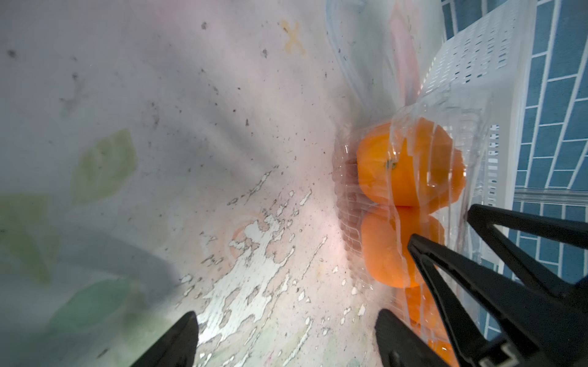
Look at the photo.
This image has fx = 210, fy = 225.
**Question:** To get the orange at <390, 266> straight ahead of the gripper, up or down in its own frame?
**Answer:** Move the gripper down.

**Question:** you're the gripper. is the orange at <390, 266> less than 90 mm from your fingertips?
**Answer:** no

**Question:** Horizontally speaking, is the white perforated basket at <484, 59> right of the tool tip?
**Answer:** yes

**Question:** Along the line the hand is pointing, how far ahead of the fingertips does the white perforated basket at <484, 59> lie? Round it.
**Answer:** Around 0.24 m to go.

